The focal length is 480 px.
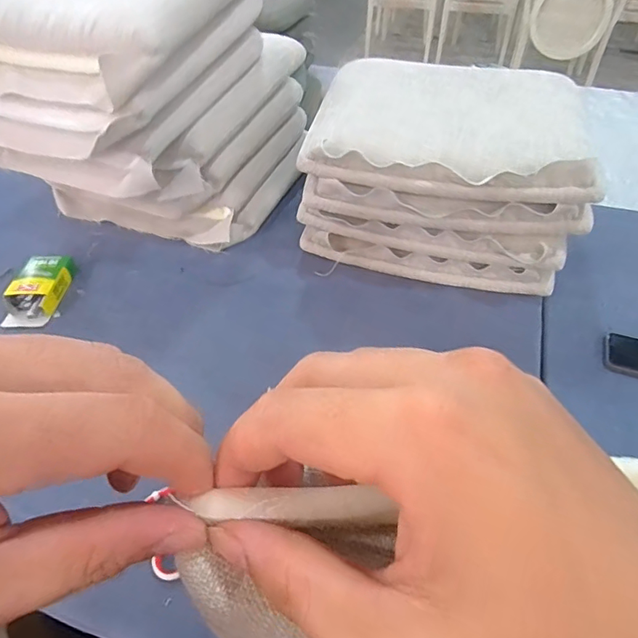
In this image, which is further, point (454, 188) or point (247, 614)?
point (454, 188)

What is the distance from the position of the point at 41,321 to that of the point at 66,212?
347 mm

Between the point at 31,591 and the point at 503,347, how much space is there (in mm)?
751

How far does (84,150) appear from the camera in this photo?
746 mm

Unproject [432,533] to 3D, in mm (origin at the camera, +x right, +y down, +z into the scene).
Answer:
(27, 50, 112)

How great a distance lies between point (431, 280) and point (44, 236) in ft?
2.602

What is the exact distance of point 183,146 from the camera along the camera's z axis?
2.687 ft

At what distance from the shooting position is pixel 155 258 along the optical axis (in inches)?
36.78

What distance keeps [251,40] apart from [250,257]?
1.344 feet

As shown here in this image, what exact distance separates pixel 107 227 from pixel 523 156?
818mm

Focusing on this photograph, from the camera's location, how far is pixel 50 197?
3.522 feet

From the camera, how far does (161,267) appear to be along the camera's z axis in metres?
0.913

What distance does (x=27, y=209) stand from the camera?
41.73 inches

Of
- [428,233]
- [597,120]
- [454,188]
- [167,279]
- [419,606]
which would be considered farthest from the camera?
[597,120]

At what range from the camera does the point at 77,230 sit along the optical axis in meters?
1.021

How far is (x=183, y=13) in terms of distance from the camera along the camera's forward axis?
692mm

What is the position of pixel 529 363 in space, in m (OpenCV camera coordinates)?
(0.332, 0.069, 0.759)

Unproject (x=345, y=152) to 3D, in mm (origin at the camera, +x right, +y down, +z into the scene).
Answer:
(39, -247, 714)

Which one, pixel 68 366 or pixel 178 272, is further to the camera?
pixel 178 272

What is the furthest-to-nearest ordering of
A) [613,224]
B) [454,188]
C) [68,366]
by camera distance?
1. [613,224]
2. [454,188]
3. [68,366]

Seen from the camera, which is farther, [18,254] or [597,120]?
[597,120]

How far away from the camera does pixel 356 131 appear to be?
0.760 m

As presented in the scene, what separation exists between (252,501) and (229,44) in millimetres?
860
